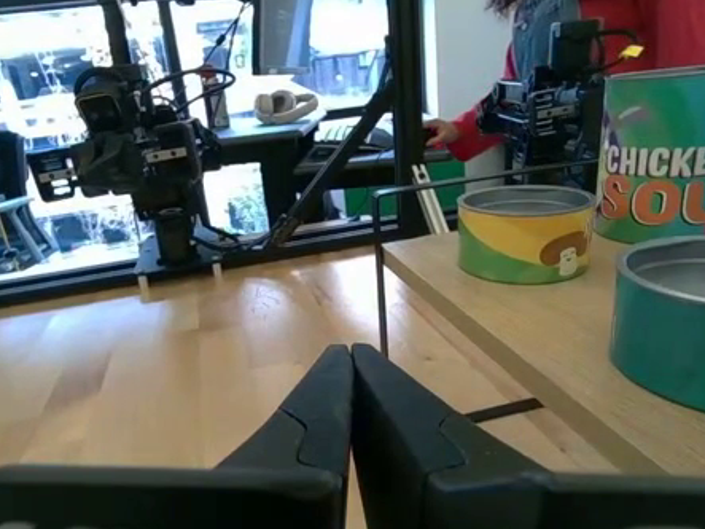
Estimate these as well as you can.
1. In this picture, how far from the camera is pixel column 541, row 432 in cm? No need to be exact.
Roughly 37 cm.
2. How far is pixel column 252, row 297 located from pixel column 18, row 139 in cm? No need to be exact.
Roughly 302 cm.
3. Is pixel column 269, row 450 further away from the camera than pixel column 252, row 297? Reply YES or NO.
NO.
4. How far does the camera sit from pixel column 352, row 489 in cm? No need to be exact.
About 33 cm.
